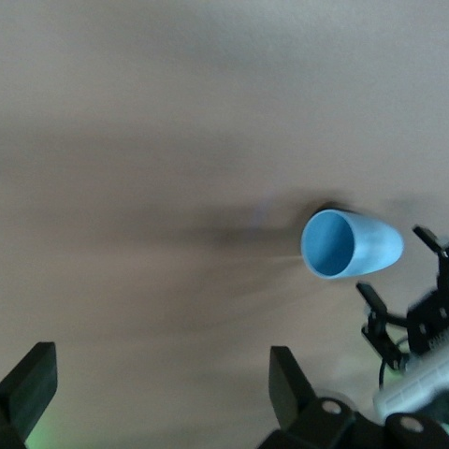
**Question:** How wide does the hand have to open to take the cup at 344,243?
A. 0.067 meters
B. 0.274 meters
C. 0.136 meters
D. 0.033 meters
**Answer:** A. 0.067 meters

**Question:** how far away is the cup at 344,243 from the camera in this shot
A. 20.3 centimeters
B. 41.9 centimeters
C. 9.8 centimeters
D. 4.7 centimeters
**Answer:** B. 41.9 centimeters

